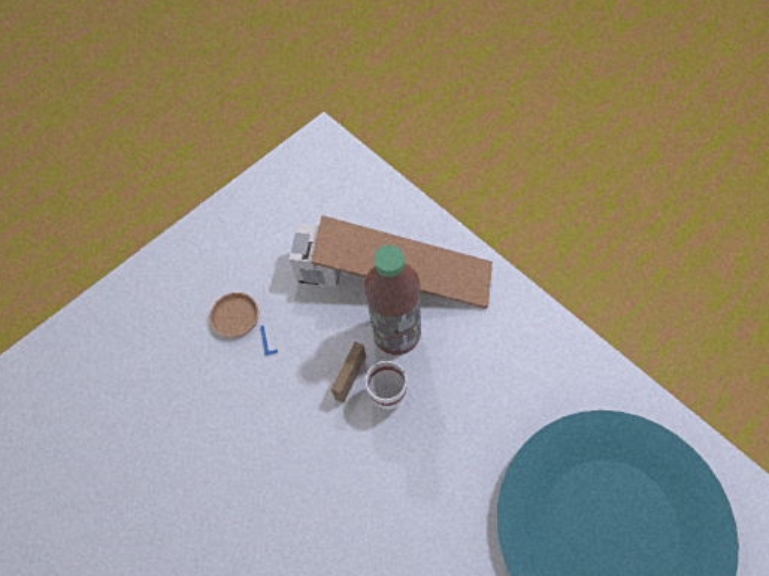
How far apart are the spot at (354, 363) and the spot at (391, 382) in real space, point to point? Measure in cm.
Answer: around 5.6 centimetres
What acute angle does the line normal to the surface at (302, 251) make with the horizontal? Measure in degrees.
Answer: around 90 degrees
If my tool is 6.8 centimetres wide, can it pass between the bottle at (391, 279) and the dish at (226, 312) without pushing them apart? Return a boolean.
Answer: true
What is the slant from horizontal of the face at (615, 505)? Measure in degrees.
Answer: around 0 degrees
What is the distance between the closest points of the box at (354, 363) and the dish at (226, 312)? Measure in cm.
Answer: around 13.5 centimetres
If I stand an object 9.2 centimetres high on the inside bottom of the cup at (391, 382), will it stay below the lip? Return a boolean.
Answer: false
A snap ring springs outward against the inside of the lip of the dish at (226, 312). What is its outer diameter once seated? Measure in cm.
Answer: around 5.8 centimetres
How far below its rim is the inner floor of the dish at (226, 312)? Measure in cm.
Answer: around 0.9 centimetres
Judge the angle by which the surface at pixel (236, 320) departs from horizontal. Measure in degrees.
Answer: around 0 degrees
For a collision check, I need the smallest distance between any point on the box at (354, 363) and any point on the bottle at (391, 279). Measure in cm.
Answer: around 1.9 centimetres
